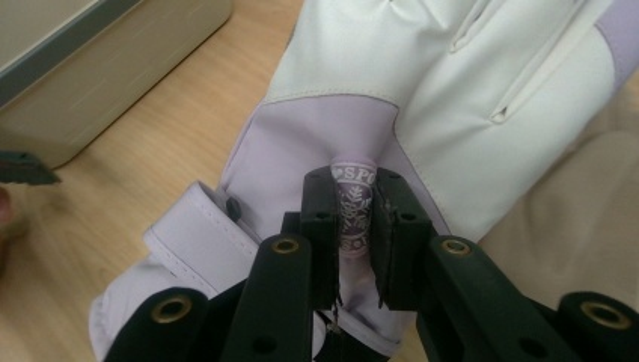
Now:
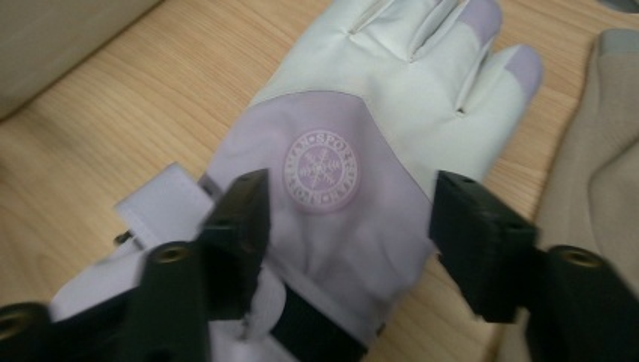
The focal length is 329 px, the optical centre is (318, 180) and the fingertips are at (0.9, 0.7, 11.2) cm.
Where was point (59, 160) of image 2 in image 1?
[111, 194]
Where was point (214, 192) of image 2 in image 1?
[244, 212]
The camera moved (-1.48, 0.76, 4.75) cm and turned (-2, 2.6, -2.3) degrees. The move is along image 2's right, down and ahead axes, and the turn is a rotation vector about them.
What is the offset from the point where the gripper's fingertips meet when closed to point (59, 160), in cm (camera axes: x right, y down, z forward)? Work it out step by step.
In image 1: (111, 194)
Lens distortion: small
Without the rotation = (111, 194) rotated by (2, -2.6, 2.3) degrees = (89, 174)
Parallax in x = 89 - 59 = 30 px
Pixels from centre = 89 - 318 = -229 px
Depth = (focal length * move right - pixels from centre * move ahead) / parallax = (329 * (-1.48) - (-229) * 4.75) / 30 = (-486.92 - (-1087.75)) / 30 = 600.83 / 30 = 20.0 cm
Right of the camera: about -15.9 cm
Down from the camera: about -1.2 cm
Offset = (right, down, depth) - fingertips = (-15.9, -1.2, 20.0) - (0.9, 0.7, 11.2) = (-16.8, -1.9, 8.8) cm
Between the fingers? no
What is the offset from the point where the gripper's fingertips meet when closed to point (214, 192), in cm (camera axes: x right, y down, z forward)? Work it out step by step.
In image 1: (244, 212)
Lens distortion: too large to triangulate
Depth: about 11.8 cm
Right of the camera = (x - centre x) * depth / focal length = (214 - 318) * 11.8 / 329 = -3.7 cm
Down from the camera = (y - centre y) * depth / focal length = (192 - 180) * 11.8 / 329 = 0.4 cm
Offset = (right, down, depth) - fingertips = (-3.7, 0.4, 11.8) - (0.9, 0.7, 11.2) = (-4.6, -0.3, 0.6) cm
Between the fingers? maybe
